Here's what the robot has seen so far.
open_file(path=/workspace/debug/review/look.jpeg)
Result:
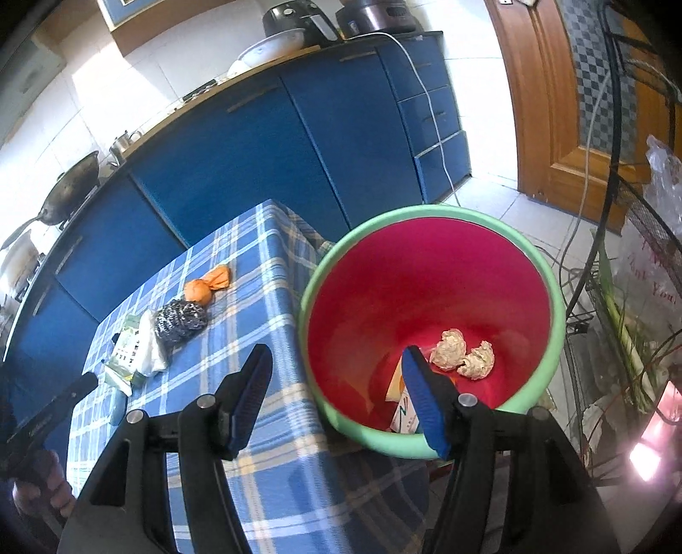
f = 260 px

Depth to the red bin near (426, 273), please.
12.8 inches from the camera.
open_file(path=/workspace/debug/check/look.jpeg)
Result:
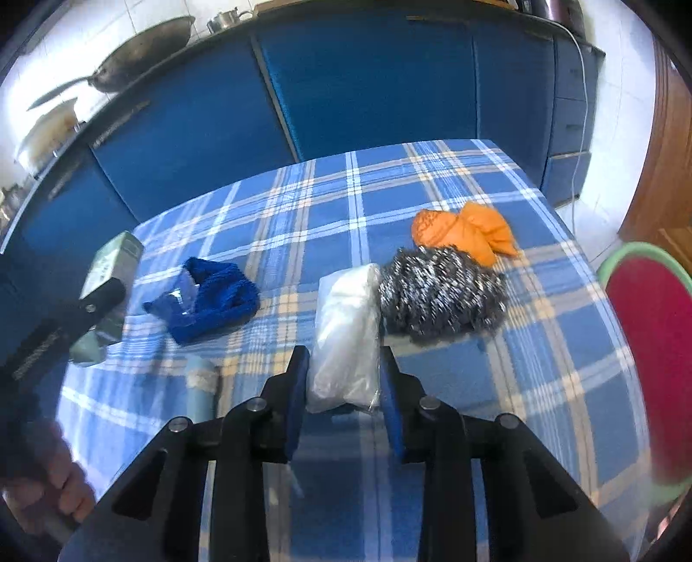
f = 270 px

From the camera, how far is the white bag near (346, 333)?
About 4.2 inches.
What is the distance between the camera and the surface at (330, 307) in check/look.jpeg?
Looks like 4.6 inches.
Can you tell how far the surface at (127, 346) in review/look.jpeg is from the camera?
The camera is 9.5 inches from the surface at (127, 346) in review/look.jpeg.
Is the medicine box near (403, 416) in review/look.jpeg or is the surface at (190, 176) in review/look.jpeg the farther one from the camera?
The surface at (190, 176) in review/look.jpeg is deeper.
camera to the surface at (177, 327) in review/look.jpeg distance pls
About 9.1 inches from the camera.
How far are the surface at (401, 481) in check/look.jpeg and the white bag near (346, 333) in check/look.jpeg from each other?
Close to 2.9 inches.
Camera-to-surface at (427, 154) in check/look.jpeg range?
The camera is 9.8 inches from the surface at (427, 154) in check/look.jpeg.
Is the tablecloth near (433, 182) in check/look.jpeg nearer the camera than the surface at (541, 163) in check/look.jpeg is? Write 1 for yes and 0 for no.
1
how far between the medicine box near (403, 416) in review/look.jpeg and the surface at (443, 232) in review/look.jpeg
Roughly 10.0 inches in a straight line.
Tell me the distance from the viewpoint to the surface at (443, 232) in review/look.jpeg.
Depth: 10.9 inches.
